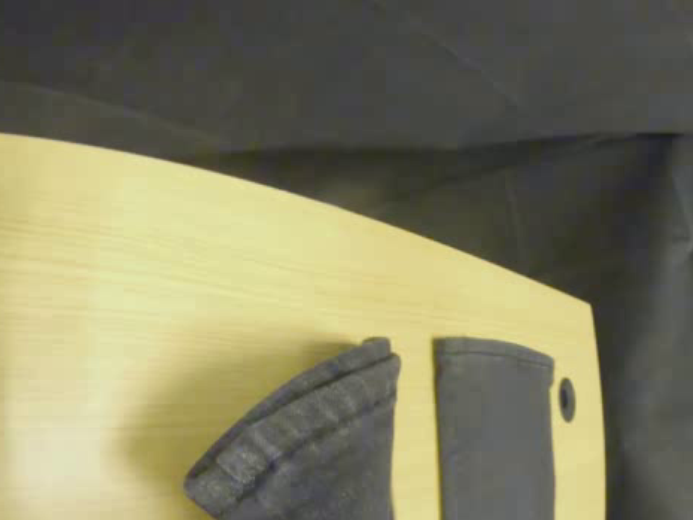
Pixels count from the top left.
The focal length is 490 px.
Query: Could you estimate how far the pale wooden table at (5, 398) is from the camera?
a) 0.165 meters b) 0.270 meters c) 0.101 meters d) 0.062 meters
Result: a) 0.165 meters
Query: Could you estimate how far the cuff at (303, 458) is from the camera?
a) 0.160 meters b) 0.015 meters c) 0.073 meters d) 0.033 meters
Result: a) 0.160 meters
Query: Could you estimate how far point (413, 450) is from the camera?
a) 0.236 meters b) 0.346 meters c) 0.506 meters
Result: b) 0.346 meters
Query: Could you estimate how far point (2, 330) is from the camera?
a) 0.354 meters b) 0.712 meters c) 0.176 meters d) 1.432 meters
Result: c) 0.176 meters
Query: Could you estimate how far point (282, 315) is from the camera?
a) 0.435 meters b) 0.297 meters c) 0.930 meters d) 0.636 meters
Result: b) 0.297 meters
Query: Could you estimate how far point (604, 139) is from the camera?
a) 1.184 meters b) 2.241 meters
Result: a) 1.184 meters
